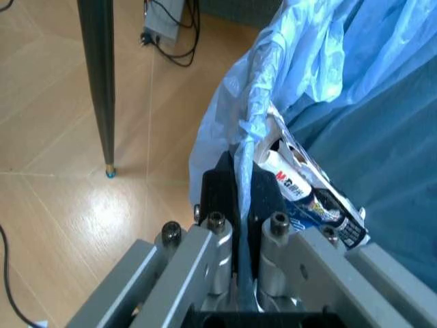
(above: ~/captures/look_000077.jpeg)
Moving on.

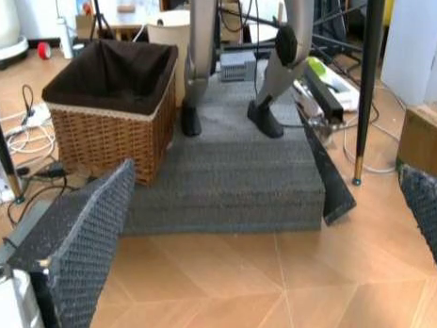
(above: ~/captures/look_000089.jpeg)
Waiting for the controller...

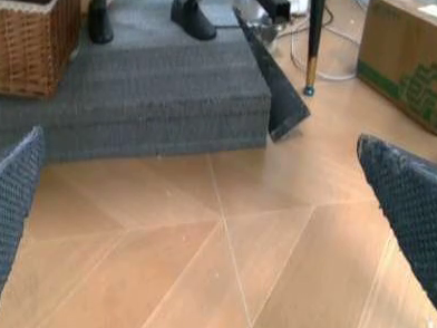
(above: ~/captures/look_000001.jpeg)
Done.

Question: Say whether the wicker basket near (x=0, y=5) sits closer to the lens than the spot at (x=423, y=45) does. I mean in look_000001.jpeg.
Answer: yes

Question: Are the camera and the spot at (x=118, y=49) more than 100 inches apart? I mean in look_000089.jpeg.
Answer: no

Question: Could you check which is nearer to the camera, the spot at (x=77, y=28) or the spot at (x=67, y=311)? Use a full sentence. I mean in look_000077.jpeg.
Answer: Comparing the spot at (x=77, y=28) with the spot at (x=67, y=311), the nearer to the camera is the spot at (x=67, y=311).

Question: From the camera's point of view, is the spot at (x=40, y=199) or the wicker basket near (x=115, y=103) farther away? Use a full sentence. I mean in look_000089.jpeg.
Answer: Looking at the wicker basket near (x=115, y=103) and the spot at (x=40, y=199), the one further back is the spot at (x=40, y=199).

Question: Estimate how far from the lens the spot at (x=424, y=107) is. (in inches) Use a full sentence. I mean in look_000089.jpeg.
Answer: The distance from the camera to the spot at (x=424, y=107) is 41.6 inches.

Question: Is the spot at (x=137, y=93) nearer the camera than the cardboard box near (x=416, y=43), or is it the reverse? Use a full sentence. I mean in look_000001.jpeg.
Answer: Of the spot at (x=137, y=93) and the cardboard box near (x=416, y=43), the one in front from the camera's view is the spot at (x=137, y=93).

